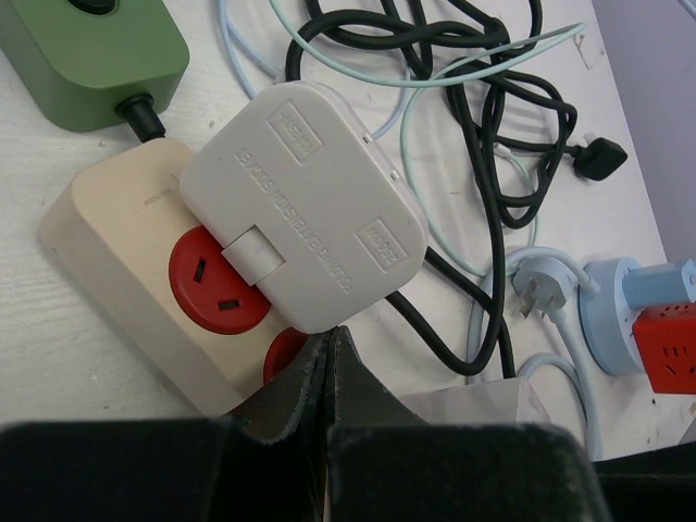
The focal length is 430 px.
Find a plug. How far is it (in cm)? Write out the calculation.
Position in the image: (545, 283)
Edges: (537, 257), (554, 311)
Size in the image = √((554 − 537)² + (311 − 257)²) = 57 px
Actual size ≈ 3.8 cm
Depth = focal length × actual size / size in the image = 430 × 3.8 / 57 = 28.7 cm
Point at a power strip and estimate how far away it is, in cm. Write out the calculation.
Position in the image: (114, 227)
Edges: (91, 168), (263, 359)
Size in the image = √((263 − 91)² + (359 − 168)²) = 257 px
Actual size ≈ 7.4 cm
Depth = focal length × actual size / size in the image = 430 × 7.4 / 257 = 12.4 cm
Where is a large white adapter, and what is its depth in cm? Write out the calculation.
Position in the image: (310, 211)
Edges: (238, 114), (375, 300)
Size in the image = √((375 − 238)² + (300 − 114)²) = 231 px
Actual size ≈ 6.3 cm
Depth = focal length × actual size / size in the image = 430 × 6.3 / 231 = 11.7 cm
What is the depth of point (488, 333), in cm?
24.3
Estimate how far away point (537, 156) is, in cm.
35.0
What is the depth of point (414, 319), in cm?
20.5
